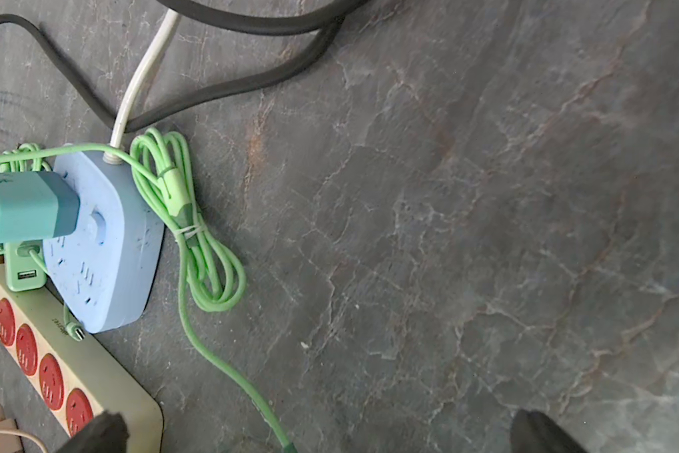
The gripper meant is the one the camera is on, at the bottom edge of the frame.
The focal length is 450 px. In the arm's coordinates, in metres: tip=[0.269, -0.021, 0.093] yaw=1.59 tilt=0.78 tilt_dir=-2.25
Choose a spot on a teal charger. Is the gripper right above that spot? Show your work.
Teal charger: pixel (26, 204)
Spot straight below the gripper: (465, 329)
Error right in the image ≈ -0.232 m
Error up in the image ≈ 0.037 m
Image right, in the arm's axes = (cos(yaw), sin(yaw)) = (cos(1.59), sin(1.59)) = (-0.019, 1.000)
Image up, in the arm's axes = (-sin(yaw), cos(yaw)) = (-1.000, -0.019)
Move = error right * image right + error up * image up = -0.232 * (-0.019, 1.000) + 0.037 * (-1.000, -0.019) = (-0.033, -0.233) m
Target = tip + move = (0.269, -0.021) + (-0.033, -0.233) = (0.236, -0.254) m
Length of the move = sqrt((-0.033)^2 + (-0.233)^2) = 0.235 m
Lined up (within 0.02 m)? 0.235 >= 0.02, so no
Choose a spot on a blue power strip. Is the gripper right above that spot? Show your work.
Blue power strip: pixel (102, 259)
Spot straight below the gripper: (465, 329)
Error right in the image ≈ -0.208 m
Error up in the image ≈ 0.006 m
Image right, in the arm's axes = (cos(yaw), sin(yaw)) = (cos(1.59), sin(1.59)) = (-0.019, 1.000)
Image up, in the arm's axes = (-sin(yaw), cos(yaw)) = (-1.000, -0.019)
Move = error right * image right + error up * image up = -0.208 * (-0.019, 1.000) + 0.006 * (-1.000, -0.019) = (-0.002, -0.208) m
Target = tip + move = (0.269, -0.021) + (-0.002, -0.208) = (0.267, -0.229) m
Length of the move = sqrt((-0.002)^2 + (-0.208)^2) = 0.208 m
Lined up (within 0.02 m)? 0.208 >= 0.02, so no
